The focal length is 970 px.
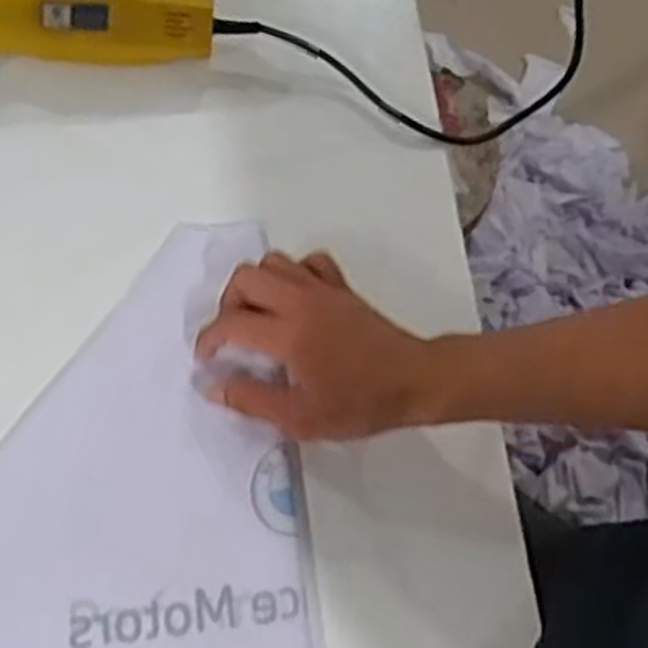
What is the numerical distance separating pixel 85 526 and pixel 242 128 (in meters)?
0.29

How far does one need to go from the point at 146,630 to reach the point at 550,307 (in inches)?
38.96

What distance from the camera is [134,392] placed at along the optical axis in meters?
0.61

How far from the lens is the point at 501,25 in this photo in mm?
1721

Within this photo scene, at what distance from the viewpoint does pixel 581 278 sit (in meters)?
1.45

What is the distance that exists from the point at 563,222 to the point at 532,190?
0.240 feet

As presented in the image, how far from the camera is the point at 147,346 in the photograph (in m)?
0.62

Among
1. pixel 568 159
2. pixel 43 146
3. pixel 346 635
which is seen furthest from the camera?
pixel 568 159

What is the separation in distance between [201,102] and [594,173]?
3.464 feet

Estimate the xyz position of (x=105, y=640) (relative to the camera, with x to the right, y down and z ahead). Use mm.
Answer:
(-121, 172, 553)

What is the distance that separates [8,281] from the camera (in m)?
0.64

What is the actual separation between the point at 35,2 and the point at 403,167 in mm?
283

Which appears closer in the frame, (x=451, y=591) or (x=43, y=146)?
(x=451, y=591)

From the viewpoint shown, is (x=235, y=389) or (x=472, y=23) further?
(x=472, y=23)

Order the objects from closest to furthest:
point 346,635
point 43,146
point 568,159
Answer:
1. point 346,635
2. point 43,146
3. point 568,159

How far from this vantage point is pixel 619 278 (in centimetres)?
146.8

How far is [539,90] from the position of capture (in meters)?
1.62

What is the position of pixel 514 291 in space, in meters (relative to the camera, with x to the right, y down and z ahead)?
(0.273, -0.051, 1.420)

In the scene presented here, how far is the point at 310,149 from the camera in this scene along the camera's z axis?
2.230 feet

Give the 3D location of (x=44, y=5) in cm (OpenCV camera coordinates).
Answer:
(-19.3, -21.9, 63.7)

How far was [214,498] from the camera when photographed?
586 millimetres

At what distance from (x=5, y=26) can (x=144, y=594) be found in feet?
1.26

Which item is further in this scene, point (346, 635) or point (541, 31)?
point (541, 31)
